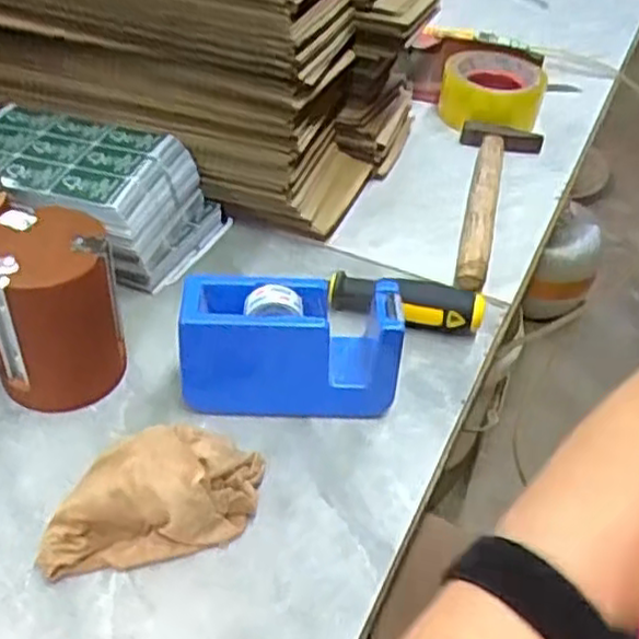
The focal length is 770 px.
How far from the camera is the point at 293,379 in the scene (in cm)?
46.2

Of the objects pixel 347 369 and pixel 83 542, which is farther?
pixel 347 369

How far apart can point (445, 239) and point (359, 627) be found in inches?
13.29

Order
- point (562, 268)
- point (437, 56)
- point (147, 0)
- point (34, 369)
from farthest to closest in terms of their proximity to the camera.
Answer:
point (562, 268), point (437, 56), point (147, 0), point (34, 369)

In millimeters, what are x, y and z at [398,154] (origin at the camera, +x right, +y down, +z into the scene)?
(70, -146, 694)

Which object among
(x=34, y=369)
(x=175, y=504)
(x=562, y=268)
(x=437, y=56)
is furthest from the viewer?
(x=562, y=268)

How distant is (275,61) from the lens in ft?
1.660

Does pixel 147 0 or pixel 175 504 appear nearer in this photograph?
pixel 175 504

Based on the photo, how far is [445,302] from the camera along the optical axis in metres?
0.546

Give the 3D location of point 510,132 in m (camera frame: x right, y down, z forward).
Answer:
(0.179, -0.174, 0.734)

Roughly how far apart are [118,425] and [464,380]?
228 millimetres

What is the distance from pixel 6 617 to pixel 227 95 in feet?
1.180

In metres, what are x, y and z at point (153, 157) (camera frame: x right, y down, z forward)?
(-0.119, -0.116, 0.553)

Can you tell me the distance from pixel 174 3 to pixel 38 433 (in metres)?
0.287

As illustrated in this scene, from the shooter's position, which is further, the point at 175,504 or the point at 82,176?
the point at 82,176

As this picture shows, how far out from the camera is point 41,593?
38.3 cm

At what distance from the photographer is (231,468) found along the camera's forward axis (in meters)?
0.410

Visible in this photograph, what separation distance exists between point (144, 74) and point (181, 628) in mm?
378

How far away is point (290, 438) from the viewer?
0.475 meters

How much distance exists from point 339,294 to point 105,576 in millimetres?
257

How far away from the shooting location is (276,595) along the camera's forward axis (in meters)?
0.391

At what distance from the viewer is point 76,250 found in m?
0.430

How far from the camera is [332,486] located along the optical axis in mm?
447
